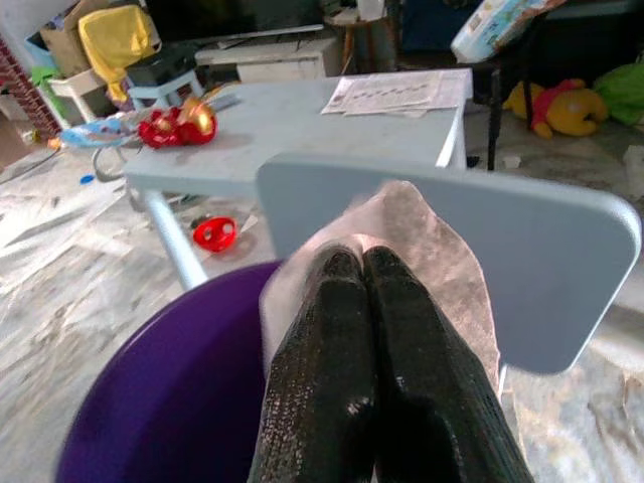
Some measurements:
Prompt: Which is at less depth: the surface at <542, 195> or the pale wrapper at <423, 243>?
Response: the pale wrapper at <423, 243>

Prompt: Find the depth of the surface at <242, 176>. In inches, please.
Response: about 32.0 in

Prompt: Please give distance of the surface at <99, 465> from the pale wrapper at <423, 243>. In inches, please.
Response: about 12.5 in

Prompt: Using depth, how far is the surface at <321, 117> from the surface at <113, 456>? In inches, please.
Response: about 30.9 in

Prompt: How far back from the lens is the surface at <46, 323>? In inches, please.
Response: about 51.2 in

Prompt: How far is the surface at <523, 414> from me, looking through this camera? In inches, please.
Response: about 32.2 in

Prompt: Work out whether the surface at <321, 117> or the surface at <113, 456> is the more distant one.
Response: the surface at <321, 117>

